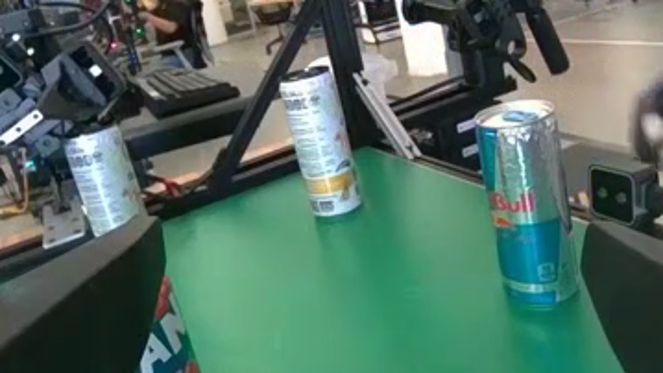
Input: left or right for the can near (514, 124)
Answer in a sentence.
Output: In the photo, the can near (514, 124) is found to the right of the gripper.
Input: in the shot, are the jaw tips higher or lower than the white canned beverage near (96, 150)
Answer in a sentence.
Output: In the shot, the jaw tips appear lower than the white canned beverage near (96, 150).
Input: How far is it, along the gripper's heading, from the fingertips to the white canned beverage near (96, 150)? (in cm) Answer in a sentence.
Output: The white canned beverage near (96, 150) lies ahead of the gripper tips, along the gripper axis, by 37.9 cm.
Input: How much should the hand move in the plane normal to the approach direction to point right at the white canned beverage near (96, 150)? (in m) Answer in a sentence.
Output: In the gripper frame, pointing the fingers straight at the white canned beverage near (96, 150) calls for a shift of 0.203 m to the left and 0.126 m down.
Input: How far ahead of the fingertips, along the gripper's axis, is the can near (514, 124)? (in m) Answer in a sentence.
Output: Ignoring sideways offset, the can near (514, 124) is ahead of the fingertips along the tool axis by 0.261 m.
